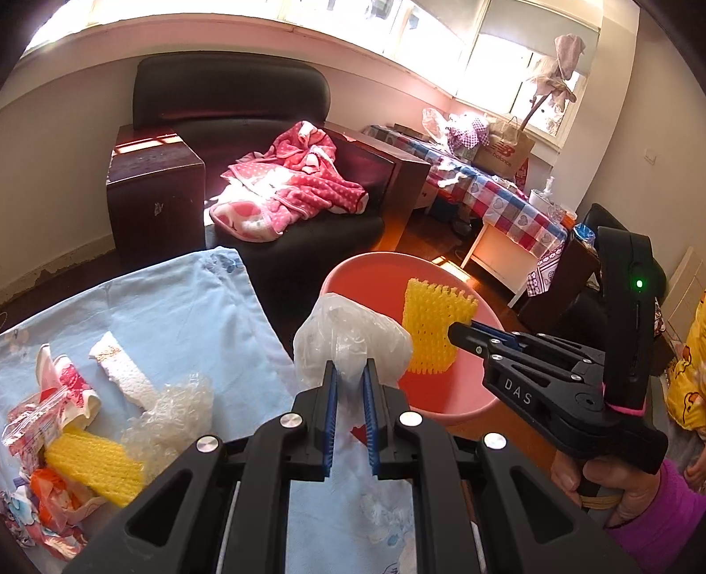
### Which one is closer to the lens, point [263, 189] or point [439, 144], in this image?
point [263, 189]

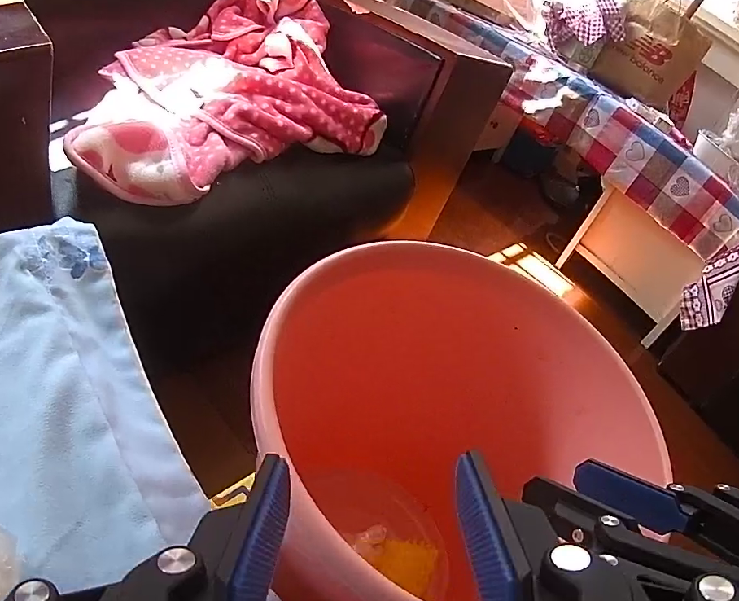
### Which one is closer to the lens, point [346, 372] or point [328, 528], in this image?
point [328, 528]

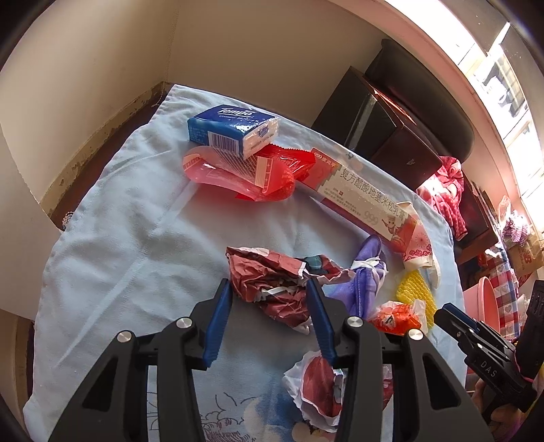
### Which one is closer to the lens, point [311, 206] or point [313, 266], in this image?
point [313, 266]

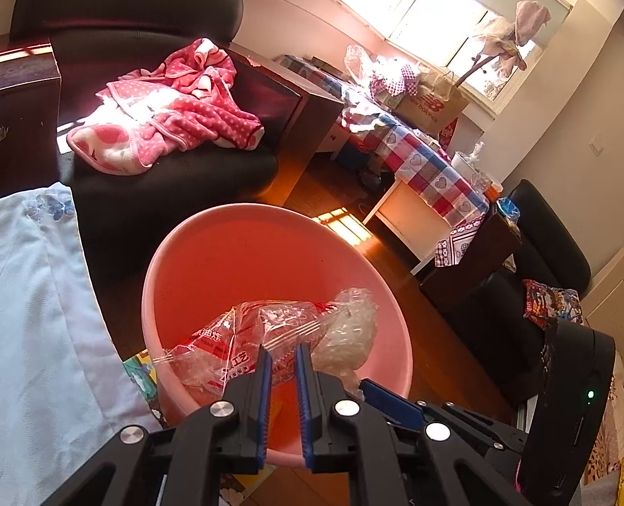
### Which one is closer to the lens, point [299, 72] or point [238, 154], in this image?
point [238, 154]

